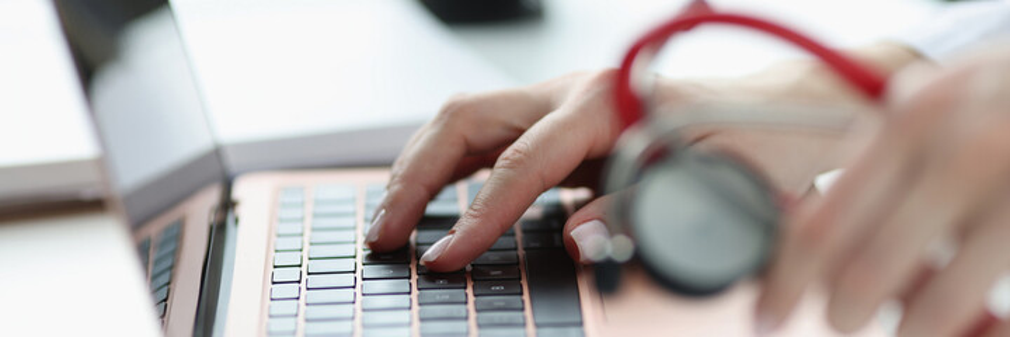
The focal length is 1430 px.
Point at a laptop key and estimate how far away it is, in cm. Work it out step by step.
Position in the image: (553, 288)
Edge pixels: (542, 250), (563, 325)
Size in the image = sqrt((563 - 542)^2 + (325 - 250)^2) = 78 px
True size: about 2.9 cm
Distance = focal length * true size / size in the image = 1430 * 2.9 / 78 = 53.2 cm
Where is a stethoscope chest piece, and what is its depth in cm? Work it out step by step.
Position in the image: (700, 221)
Edge pixels: (624, 200), (772, 240)
Size in the image = sqrt((772 - 624)^2 + (240 - 200)^2) = 153 px
True size: about 4.3 cm
Distance = focal length * true size / size in the image = 1430 * 4.3 / 153 = 40.2 cm
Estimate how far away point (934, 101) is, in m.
0.385
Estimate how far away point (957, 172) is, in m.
0.399
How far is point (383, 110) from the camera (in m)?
0.695
